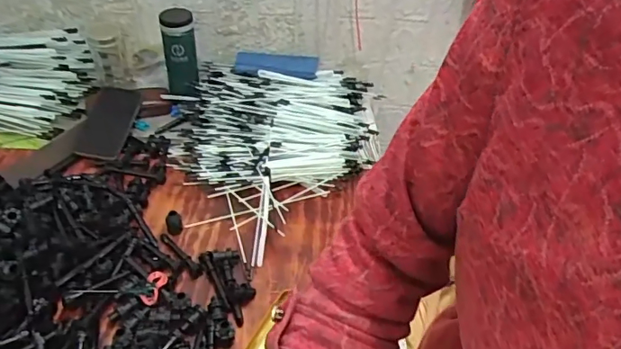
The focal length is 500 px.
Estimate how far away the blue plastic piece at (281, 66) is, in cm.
100.8
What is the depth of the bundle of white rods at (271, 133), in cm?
95.8
